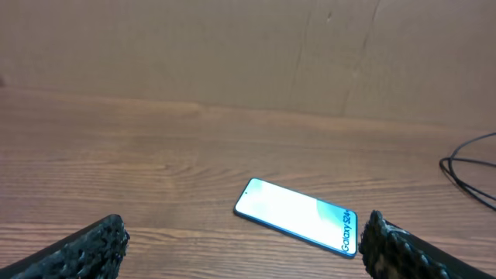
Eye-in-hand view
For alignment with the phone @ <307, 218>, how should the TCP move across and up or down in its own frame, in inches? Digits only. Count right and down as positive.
(3, 7)
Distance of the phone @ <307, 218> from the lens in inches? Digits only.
13
